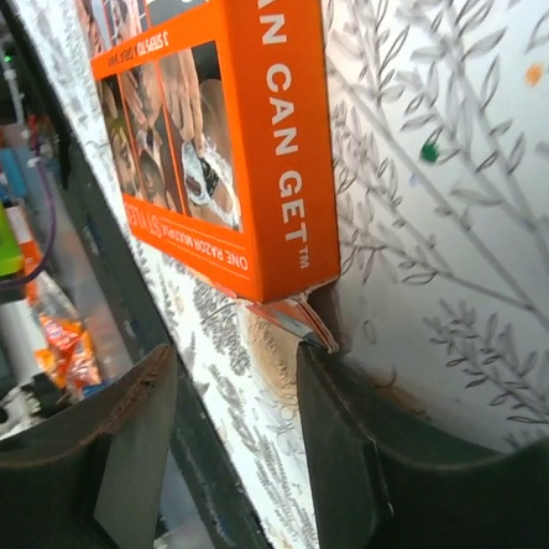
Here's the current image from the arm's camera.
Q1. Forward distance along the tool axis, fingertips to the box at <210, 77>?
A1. 1.8 centimeters

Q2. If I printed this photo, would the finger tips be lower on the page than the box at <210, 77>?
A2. yes

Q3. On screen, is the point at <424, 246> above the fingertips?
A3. yes

